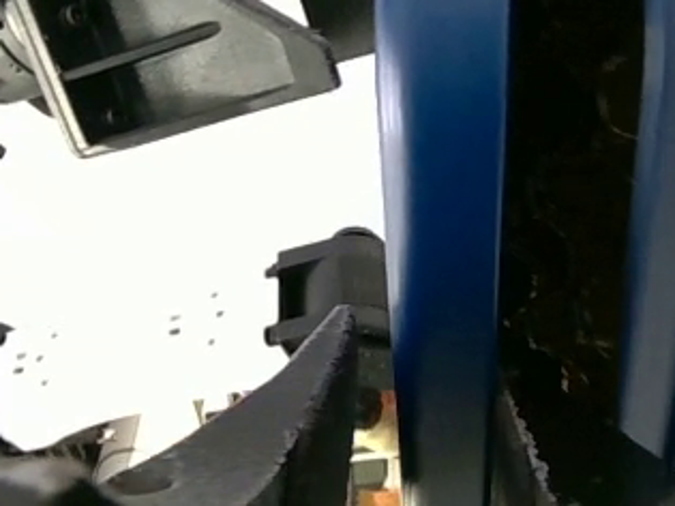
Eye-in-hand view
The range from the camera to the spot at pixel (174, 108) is 241 mm.
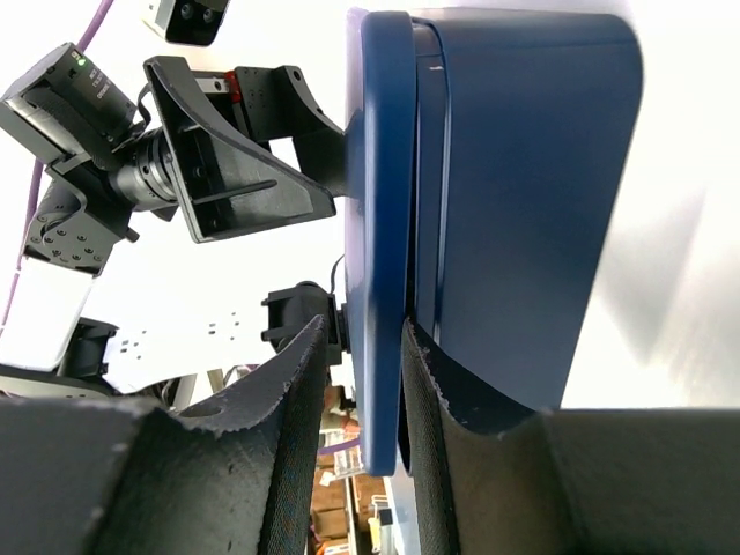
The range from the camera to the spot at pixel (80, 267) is 368 mm.
